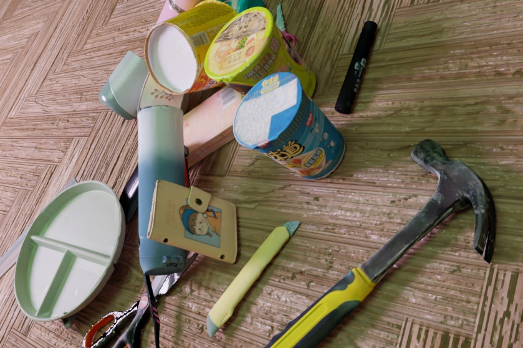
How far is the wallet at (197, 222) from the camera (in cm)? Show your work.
Edge pixels: (151, 207), (237, 232)
Physical size across the view ≈ 11.0 cm
Size in pixels = sqrt((237 - 151)^2 + (232 - 207)^2) = 90 px
Focal length ≈ 570 px
Distance from the camera = focal length * physical size / size in pixels = 570 * 11.0 / 90 = 69.7 cm
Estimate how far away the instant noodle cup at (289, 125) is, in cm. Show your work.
Edge pixels: (253, 86), (323, 177)
Physical size across the view ≈ 13.4 cm
Size in pixels = sqrt((323 - 253)^2 + (177 - 86)^2) = 115 px
Distance from the camera = focal length * physical size / size in pixels = 570 * 13.4 / 115 = 66.4 cm
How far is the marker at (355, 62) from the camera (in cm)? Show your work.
Edge pixels: (371, 21), (341, 113)
Physical size across the view ≈ 12.2 cm
Size in pixels = sqrt((371 - 341)^2 + (113 - 21)^2) = 97 px
Distance from the camera = focal length * physical size / size in pixels = 570 * 12.2 / 97 = 71.7 cm
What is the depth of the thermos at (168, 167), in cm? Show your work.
Edge pixels: (160, 105), (164, 274)
Physical size across the view ≈ 22.5 cm
Size in pixels = sqrt((164 - 160)^2 + (274 - 105)^2) = 169 px
Distance from the camera = focal length * physical size / size in pixels = 570 * 22.5 / 169 = 75.9 cm
